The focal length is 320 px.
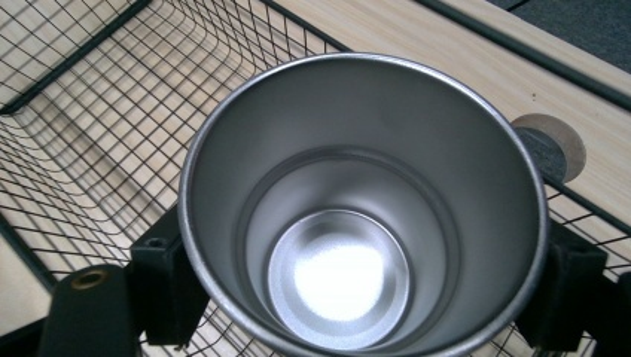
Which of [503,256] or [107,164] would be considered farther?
[107,164]

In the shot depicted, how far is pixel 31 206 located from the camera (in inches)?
8.28

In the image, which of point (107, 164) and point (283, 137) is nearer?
point (283, 137)

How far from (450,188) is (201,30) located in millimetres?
232

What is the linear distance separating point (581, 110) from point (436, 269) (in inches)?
7.59

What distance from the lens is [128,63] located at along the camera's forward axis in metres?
0.242

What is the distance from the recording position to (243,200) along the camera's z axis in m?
0.093

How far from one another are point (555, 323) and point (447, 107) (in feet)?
0.176

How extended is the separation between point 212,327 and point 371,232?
115 mm

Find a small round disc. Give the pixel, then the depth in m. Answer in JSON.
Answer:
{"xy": [549, 146], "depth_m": 0.211}

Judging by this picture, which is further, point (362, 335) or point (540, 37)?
point (540, 37)

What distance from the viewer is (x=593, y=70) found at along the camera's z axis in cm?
22.0

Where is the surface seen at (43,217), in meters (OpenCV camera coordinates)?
(-0.175, 0.026, 0.207)

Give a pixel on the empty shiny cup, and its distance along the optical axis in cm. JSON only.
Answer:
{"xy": [357, 185], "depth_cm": 11.8}

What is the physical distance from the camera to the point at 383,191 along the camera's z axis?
0.377 feet

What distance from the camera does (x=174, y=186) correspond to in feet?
0.683

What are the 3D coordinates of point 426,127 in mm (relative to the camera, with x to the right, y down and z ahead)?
(31, -14, 90)

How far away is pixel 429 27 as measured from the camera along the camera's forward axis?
0.788ft

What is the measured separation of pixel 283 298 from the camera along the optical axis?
11.3cm
